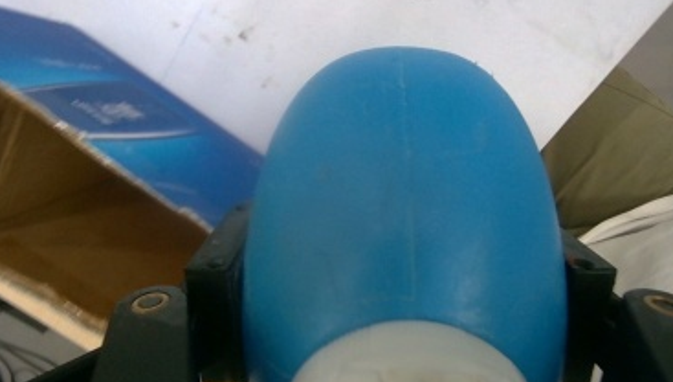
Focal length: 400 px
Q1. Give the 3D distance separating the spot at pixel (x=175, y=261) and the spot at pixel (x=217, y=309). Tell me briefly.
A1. Somewhere around 10.3 inches.

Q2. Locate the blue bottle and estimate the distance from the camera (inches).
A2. (x=406, y=206), 2.7 inches

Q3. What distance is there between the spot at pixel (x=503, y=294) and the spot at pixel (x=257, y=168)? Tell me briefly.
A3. approx 10.9 inches

